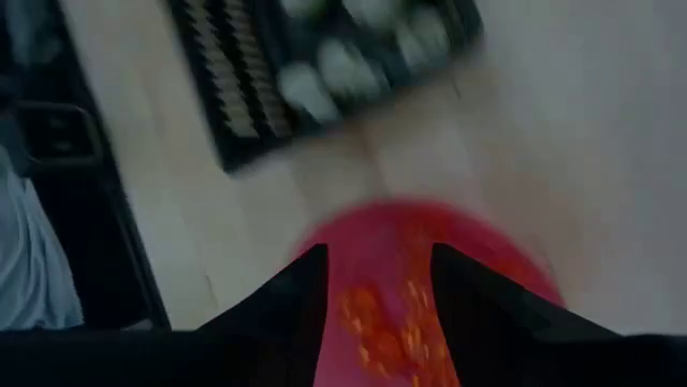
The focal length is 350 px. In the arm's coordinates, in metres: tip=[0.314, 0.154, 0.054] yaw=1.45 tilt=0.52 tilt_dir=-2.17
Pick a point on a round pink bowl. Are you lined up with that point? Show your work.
Round pink bowl: pixel (418, 247)
Spot straight below the gripper: (425, 223)
Error right in the image ≈ -0.003 m
Error up in the image ≈ -0.010 m
Image right, in the arm's axes = (cos(yaw), sin(yaw)) = (cos(1.45), sin(1.45)) = (0.121, 0.993)
Image up, in the arm's axes = (-sin(yaw), cos(yaw)) = (-0.993, 0.121)
Move = error right × image right + error up × image up = -0.003 × (0.121, 0.993) + (-0.010) × (-0.993, 0.121) = (0.010, -0.004) m
New position = tip + move = (0.314, 0.154) + (0.010, -0.004) = (0.324, 0.150) m
Length of the move = √(0.010² + (-0.004)²) = 0.011 m
Lined up (within 0.02 m)? 0.011 < 0.02, so yes
